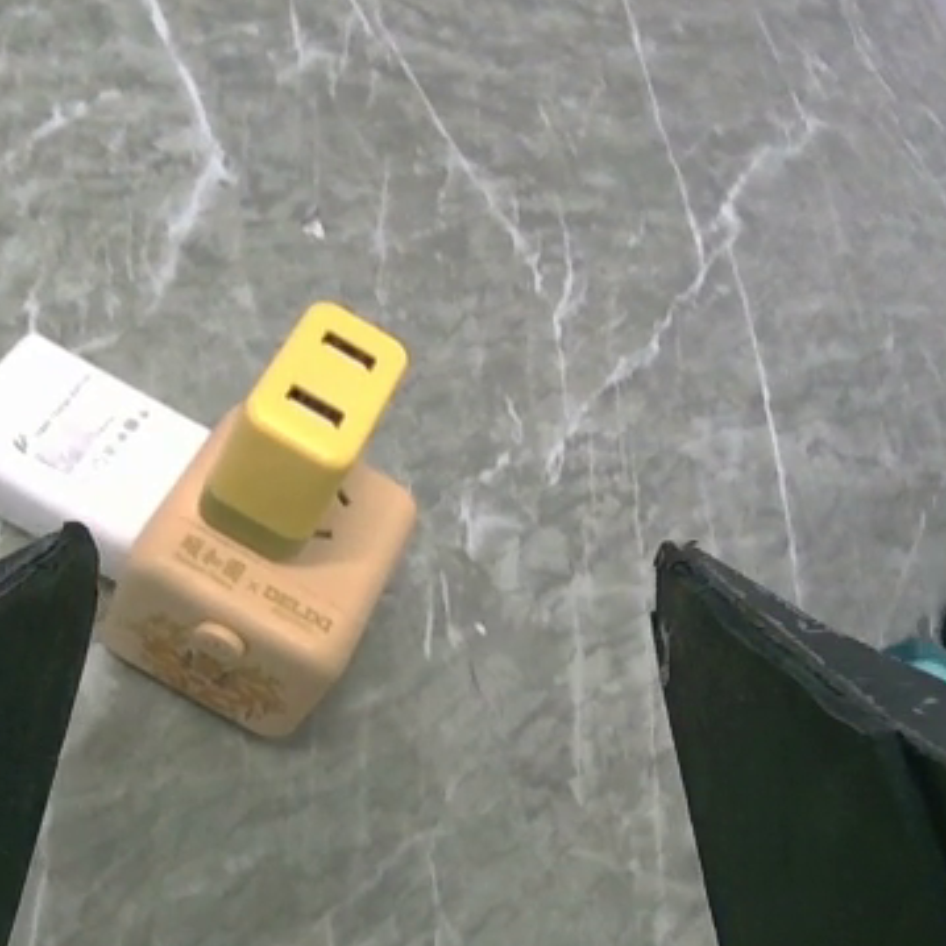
> If someone said the white adapter is to the right of the charger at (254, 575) in this photo, would they be right?
No
> Should a stitched panorama frame go on the left or right edge to reveal more space on the side of the gripper opposite the white adapter?
Right
> Which way should the beige socket block at (243, 631) slide to get closer to the centre of the photo, left or right?
Right
> Is the pixel column number of the charger lower than that of the image's centre column?
Yes
> Which has less clearance from the photo's bottom edge, the white adapter or the beige socket block at (243, 631)?
The beige socket block
